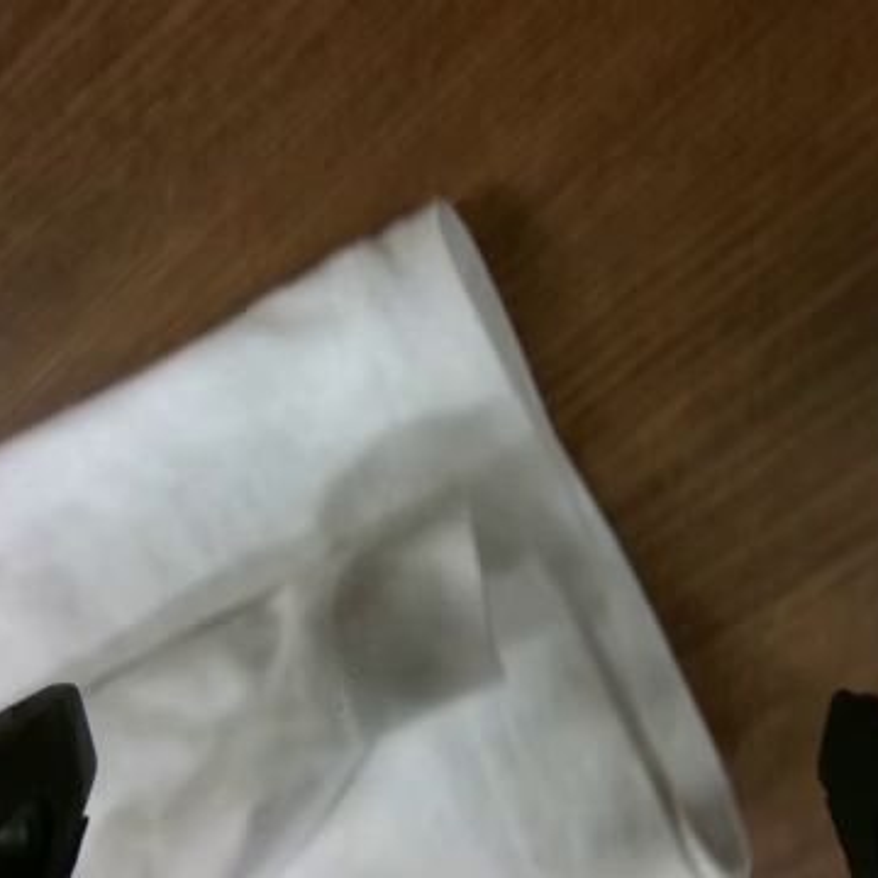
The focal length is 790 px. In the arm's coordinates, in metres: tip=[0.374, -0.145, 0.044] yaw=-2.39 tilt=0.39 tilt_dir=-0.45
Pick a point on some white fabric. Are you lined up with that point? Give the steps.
White fabric: at (330, 447)
Where the gripper would land: (517, 601)
Error right in the image ≈ -0.037 m
Error up in the image ≈ 0.028 m
Image right, in the arm's axes = (cos(yaw), sin(yaw)) = (cos(-2.39), sin(-2.39)) = (-0.731, -0.683)
Image up, in the arm's axes = (-sin(yaw), cos(yaw)) = (0.683, -0.731)
Move = error right · image right + error up · image up = -0.037 · (-0.731, -0.683) + 0.028 · (0.683, -0.731) = (0.046, 0.005) m
New position = tip + move = (0.374, -0.145) + (0.046, 0.005) = (0.420, -0.140) m
Distance to move = √(0.046² + 0.005²) = 0.046 m
Lined up (within 0.02 m)? 0.046 ≥ 0.02, so no
